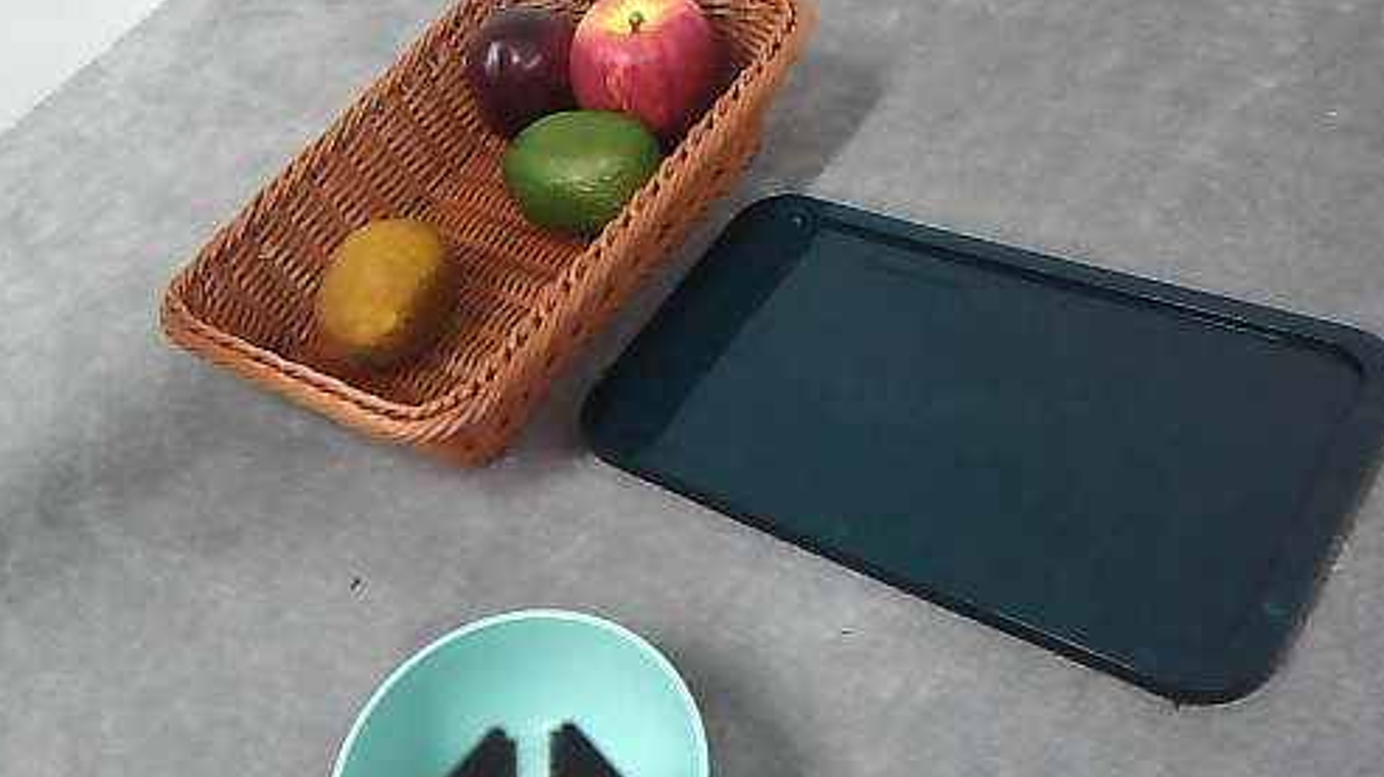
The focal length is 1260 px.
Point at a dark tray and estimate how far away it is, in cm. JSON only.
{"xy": [1113, 467], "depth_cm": 44.6}
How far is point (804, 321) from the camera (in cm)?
52.9
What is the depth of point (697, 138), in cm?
53.4
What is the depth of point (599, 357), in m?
0.556
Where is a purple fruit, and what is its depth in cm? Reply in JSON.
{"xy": [515, 49], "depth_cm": 60.0}
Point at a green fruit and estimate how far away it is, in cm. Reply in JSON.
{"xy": [576, 166], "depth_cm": 55.3}
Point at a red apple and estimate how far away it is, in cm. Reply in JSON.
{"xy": [647, 60], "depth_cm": 56.0}
